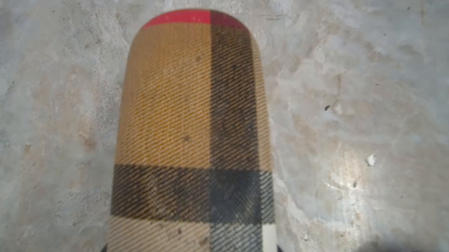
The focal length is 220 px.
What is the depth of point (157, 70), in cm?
8.7
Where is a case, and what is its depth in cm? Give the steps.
Position in the image: (193, 127)
Endpoints: (114, 162), (271, 162)
Apparent size = 271 − 114 = 157 px
Physical size ≈ 5.8 cm
Depth = focal length × physical size / apparent size = 220 × 5.8 / 157 = 8.1 cm
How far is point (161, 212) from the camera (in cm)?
7.3
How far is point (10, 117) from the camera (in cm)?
21.9
